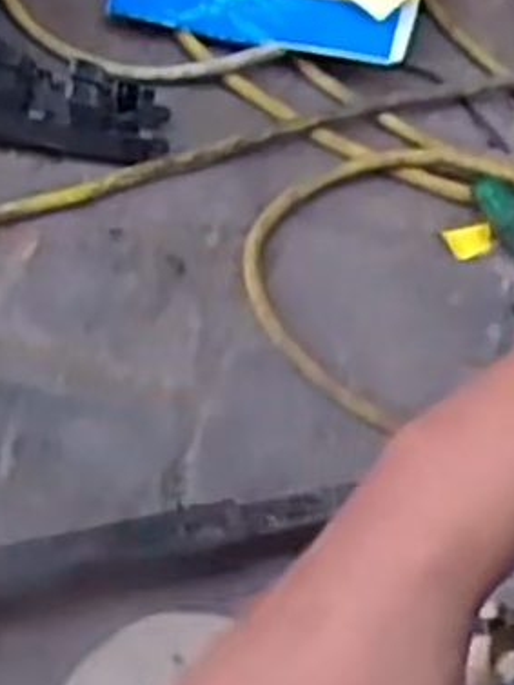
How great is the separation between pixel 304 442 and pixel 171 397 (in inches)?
2.50

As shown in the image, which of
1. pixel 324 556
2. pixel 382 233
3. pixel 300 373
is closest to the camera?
pixel 324 556

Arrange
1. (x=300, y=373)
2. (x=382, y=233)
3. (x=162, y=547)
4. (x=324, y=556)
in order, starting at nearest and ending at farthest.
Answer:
(x=324, y=556)
(x=162, y=547)
(x=300, y=373)
(x=382, y=233)

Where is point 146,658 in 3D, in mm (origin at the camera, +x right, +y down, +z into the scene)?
(-39, 108, 457)

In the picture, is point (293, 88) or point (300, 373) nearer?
point (300, 373)

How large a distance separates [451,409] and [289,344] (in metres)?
0.269

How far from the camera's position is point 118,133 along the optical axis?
65.3 cm

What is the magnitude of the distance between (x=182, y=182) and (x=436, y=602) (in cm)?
37.1

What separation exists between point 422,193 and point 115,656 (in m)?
0.332

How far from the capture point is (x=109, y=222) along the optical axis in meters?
0.647

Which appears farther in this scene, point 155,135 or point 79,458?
point 155,135

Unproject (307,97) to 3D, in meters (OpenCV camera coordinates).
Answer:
(0.029, -0.139, 0.727)

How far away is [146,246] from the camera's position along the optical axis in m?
0.645

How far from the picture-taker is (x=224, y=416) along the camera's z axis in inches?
23.33

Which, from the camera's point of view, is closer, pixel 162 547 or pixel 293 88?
pixel 162 547

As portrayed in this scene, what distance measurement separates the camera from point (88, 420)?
0.578 meters

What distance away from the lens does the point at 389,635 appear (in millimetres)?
333

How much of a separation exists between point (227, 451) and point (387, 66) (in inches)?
10.35

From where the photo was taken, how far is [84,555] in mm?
517

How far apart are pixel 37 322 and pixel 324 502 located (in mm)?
161

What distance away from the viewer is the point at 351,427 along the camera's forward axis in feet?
1.945

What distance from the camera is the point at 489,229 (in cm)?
68.5

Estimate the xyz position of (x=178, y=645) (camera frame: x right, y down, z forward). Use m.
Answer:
(-0.028, 0.105, 0.463)
